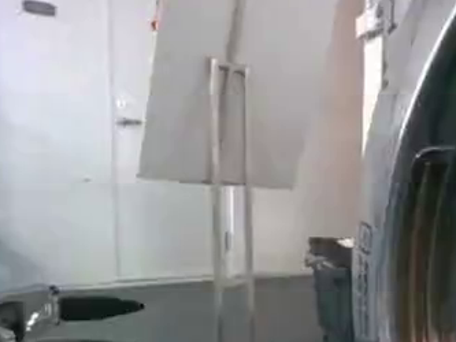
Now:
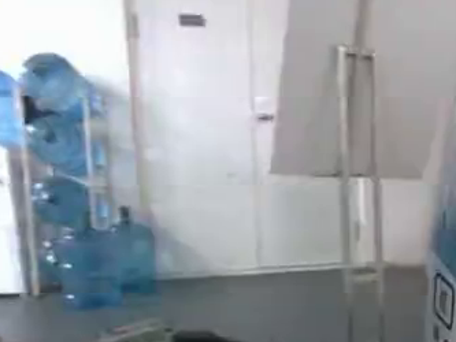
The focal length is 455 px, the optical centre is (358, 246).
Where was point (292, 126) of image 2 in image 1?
[160, 132]
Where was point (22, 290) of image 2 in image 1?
out of view
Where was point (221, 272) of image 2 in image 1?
[71, 286]
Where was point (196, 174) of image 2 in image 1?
[42, 177]
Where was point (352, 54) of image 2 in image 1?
[224, 67]
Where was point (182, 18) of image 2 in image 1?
[27, 4]
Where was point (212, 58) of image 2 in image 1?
[65, 53]
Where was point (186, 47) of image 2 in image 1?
[32, 36]
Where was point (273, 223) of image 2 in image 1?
[133, 233]
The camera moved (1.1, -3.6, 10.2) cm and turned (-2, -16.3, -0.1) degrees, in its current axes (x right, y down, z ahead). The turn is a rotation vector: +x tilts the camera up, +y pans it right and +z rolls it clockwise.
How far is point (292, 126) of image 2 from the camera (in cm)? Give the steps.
In image 1: (160, 132)
Lens distortion: small
Corrected for the turn = (160, 132) rotated by (2, 16.3, 0.1) degrees = (300, 124)
Shift in x = 300 − 292 = 8 px, too small to triangulate
Estimated depth ≈ 132.8 cm
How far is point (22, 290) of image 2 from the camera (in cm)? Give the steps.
In image 1: out of view, so can't triangulate
Estimated depth ≈ 278.6 cm
